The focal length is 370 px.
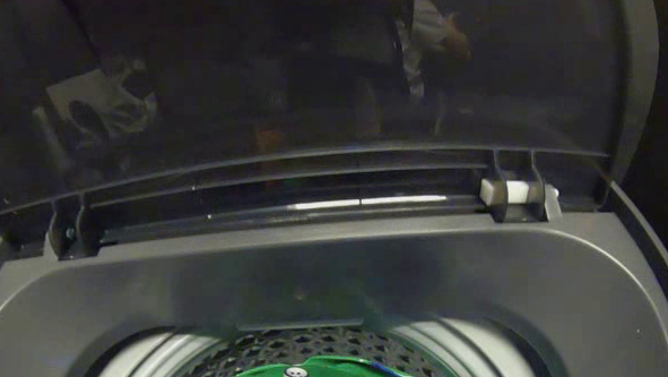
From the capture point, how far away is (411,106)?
15.6 cm

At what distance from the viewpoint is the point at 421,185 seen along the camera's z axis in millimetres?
176

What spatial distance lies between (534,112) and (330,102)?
0.313 ft

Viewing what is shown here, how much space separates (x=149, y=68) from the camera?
13.4 centimetres

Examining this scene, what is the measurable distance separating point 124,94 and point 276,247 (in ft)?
0.334

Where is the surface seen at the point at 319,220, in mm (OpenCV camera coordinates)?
(-6, 16, 161)

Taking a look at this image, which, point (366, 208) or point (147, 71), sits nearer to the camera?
point (147, 71)

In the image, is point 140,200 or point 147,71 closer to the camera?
point 147,71

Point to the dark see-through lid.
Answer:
(275, 42)

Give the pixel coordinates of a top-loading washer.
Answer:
[320,314]

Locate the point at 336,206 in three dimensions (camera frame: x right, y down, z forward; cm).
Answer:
(0.1, 0.9, 17.2)

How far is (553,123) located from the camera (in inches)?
6.28

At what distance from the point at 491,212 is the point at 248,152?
0.367ft

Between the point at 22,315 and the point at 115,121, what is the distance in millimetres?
122

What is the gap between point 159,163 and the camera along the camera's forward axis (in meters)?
0.159

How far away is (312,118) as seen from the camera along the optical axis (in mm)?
156

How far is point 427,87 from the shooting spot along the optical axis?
0.151 meters

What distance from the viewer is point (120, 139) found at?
15.0cm
